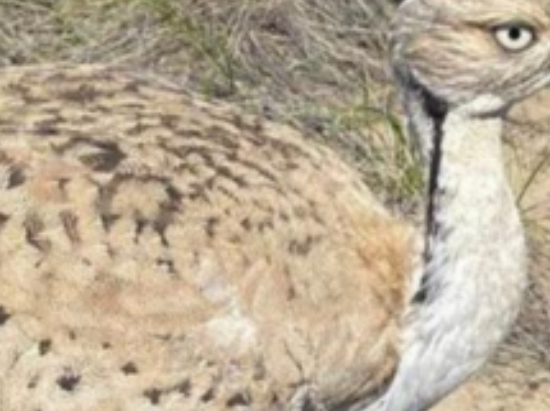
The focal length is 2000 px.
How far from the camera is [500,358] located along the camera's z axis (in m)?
5.04

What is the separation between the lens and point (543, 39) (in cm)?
364

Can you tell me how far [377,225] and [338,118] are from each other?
179cm

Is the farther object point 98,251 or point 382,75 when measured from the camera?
point 382,75

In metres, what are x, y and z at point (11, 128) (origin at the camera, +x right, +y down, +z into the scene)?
(-0.49, -0.14, 3.68)

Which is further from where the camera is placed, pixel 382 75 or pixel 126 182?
pixel 382 75

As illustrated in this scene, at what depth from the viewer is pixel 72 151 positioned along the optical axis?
361cm

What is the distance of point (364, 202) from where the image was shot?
3.84 metres

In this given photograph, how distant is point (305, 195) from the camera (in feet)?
12.2

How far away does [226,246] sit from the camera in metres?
3.52

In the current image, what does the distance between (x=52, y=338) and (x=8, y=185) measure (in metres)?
0.30

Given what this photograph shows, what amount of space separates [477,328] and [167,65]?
7.31 ft

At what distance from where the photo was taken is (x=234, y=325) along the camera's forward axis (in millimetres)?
3492

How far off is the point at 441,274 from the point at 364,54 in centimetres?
230

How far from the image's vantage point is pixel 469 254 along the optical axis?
3.69 meters

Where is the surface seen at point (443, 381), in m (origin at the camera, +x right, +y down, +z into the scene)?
(0.32, 0.33, 3.77)

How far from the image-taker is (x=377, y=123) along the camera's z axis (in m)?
5.57

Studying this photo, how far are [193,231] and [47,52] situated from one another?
2386 millimetres

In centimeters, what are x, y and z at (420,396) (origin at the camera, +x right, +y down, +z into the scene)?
(27, 36, 377)

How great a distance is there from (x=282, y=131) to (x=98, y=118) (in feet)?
1.34
